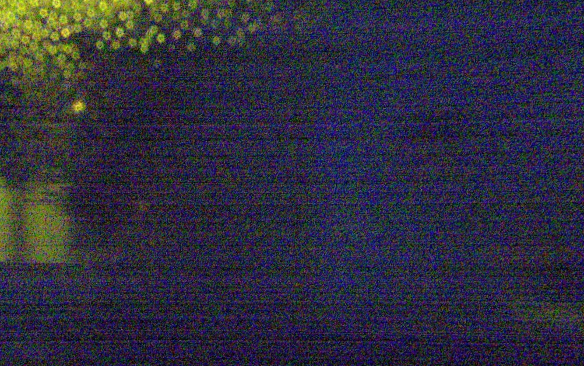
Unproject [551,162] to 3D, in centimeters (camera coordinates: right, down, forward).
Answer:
(333, -22, 825)

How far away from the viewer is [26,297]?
472 cm

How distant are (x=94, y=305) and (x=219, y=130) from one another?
5260 millimetres

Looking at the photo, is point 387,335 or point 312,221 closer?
point 387,335

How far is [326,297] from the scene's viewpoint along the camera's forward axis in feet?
30.2

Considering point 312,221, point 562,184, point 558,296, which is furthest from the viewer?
point 312,221

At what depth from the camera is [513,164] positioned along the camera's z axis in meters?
8.41

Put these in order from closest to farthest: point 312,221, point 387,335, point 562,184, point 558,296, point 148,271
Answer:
point 558,296 → point 562,184 → point 387,335 → point 312,221 → point 148,271

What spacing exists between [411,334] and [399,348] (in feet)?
1.47

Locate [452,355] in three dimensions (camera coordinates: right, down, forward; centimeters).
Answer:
(212, 221, 788)

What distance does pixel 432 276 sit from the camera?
864 centimetres

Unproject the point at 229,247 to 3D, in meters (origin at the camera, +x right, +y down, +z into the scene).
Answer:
(-1.10, 1.08, 10.01)

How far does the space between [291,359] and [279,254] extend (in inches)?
93.6

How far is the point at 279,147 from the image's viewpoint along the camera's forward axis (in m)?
9.78

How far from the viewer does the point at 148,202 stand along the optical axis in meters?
10.8

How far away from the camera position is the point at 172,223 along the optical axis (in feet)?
34.5

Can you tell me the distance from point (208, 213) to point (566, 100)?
5.56 meters

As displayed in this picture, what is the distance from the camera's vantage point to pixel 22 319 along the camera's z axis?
15.5 ft

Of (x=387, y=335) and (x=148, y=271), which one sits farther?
(x=148, y=271)

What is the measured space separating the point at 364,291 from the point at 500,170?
2481 mm

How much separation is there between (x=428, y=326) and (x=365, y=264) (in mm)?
1257

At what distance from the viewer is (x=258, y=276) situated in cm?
974

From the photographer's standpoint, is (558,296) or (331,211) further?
(331,211)
